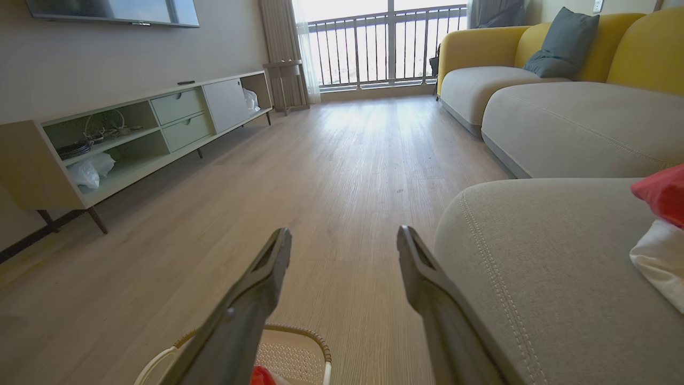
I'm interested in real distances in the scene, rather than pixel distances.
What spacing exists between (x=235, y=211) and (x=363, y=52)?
2.910 m

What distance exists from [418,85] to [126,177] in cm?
308.1

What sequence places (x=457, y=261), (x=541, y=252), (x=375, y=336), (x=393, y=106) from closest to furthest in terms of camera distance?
(x=541, y=252), (x=457, y=261), (x=375, y=336), (x=393, y=106)

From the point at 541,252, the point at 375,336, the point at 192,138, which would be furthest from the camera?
the point at 192,138

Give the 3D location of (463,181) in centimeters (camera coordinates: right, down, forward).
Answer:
(56.3, -5.5, 122.3)

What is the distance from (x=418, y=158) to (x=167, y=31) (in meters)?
1.899

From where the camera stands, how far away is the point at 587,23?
50.51 inches

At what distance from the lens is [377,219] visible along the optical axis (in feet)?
3.357

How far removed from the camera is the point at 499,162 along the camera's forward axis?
1.360 m

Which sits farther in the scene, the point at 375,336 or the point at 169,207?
the point at 169,207

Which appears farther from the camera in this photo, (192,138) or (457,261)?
(192,138)

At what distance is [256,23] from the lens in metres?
2.912

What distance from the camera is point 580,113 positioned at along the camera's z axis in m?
0.799

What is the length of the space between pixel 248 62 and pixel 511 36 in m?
2.466

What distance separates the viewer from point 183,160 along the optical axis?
1926mm

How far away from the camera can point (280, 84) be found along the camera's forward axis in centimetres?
290.9

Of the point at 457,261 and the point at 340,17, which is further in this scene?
the point at 340,17

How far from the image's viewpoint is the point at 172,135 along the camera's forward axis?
4.719ft

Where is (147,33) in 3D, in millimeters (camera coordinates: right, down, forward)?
(-1234, -1012, 1617)

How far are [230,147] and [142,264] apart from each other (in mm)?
1326

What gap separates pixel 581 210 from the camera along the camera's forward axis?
344 mm

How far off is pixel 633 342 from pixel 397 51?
3615 mm

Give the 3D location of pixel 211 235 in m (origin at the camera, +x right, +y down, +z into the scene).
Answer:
(-0.518, 0.167, 1.047)
